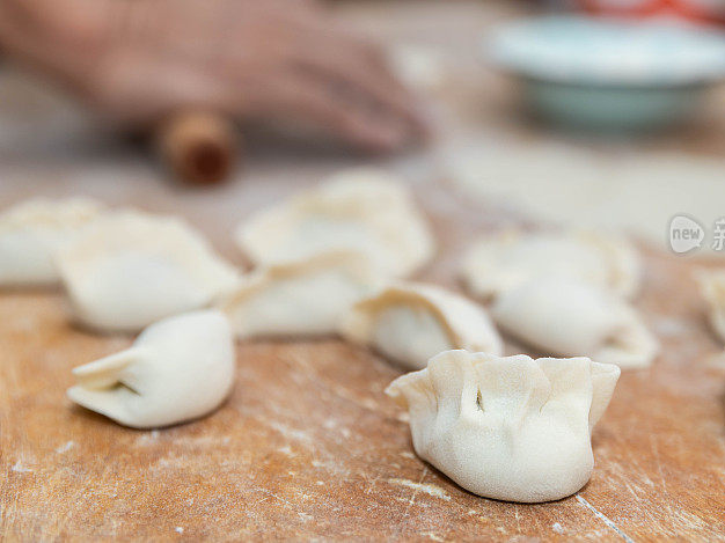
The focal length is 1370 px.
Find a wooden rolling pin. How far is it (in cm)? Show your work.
Position in the image: (198, 146)
Endpoints: (155, 130), (236, 162)
Apparent size = √((236 − 155)² + (162 − 130)²) = 87 px
True size ≈ 3.8 cm
Depth = focal length × true size / apparent size = 1370 × 3.8 / 87 = 59.8 cm
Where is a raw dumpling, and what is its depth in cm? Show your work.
Position in the image: (506, 422)
Endpoints: (386, 391), (590, 428)
Apparent size = √((590 − 386)² + (428 − 391)²) = 207 px
True size ≈ 6.3 cm
Depth = focal length × true size / apparent size = 1370 × 6.3 / 207 = 41.7 cm
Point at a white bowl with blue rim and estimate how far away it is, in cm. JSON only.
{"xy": [616, 67], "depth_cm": 67.0}
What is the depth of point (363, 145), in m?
0.635
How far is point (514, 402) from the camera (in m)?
0.417
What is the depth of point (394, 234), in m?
0.530
